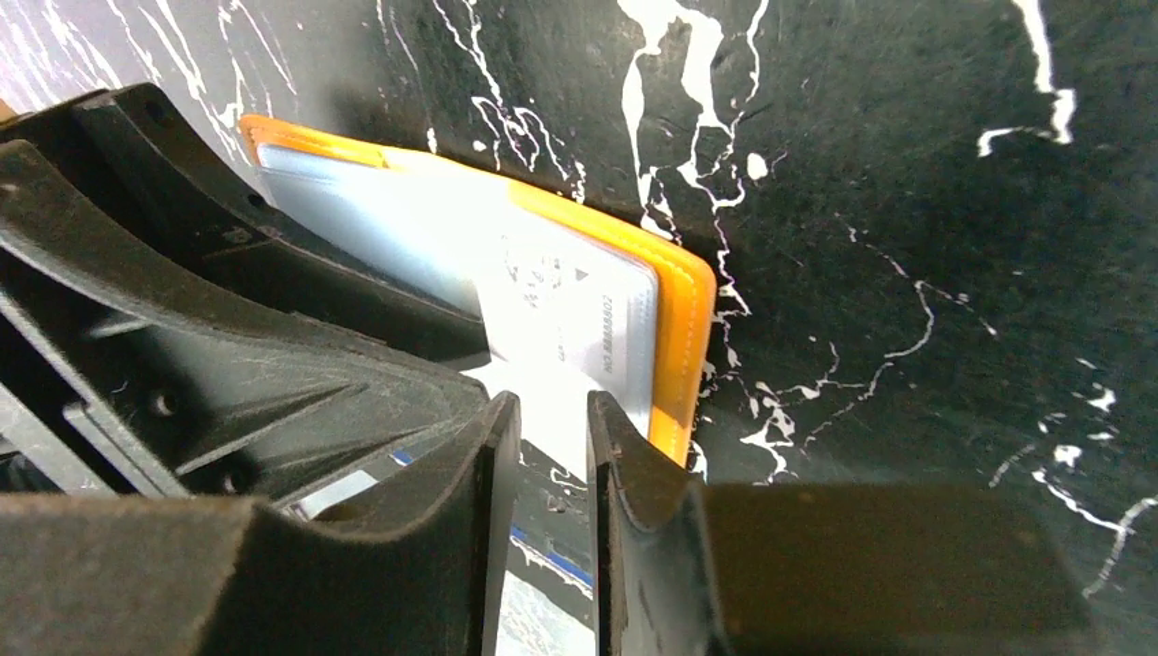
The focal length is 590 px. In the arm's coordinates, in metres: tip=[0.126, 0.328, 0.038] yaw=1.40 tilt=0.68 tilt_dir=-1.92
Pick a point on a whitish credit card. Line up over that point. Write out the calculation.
Whitish credit card: pixel (574, 308)
Where the gripper would land: (585, 369)
Offset right in the picture: about -0.003 m
Offset up in the picture: about 0.020 m
Picture right, in the arm's axes = (cos(yaw), sin(yaw)) = (cos(1.40), sin(1.40)) = (0.170, 0.985)
Picture up, in the arm's axes = (-sin(yaw), cos(yaw)) = (-0.985, 0.170)
Move = offset right * picture right + offset up * picture up = -0.003 * (0.170, 0.985) + 0.020 * (-0.985, 0.170) = (-0.020, 0.000) m
New position = tip + move = (0.126, 0.328) + (-0.020, 0.000) = (0.106, 0.328) m
Distance to move = sqrt((-0.020)^2 + 0.000^2) = 0.02000 m
Lined up before moving (within 0.02 m)? 0.02000 >= 0.02, so no
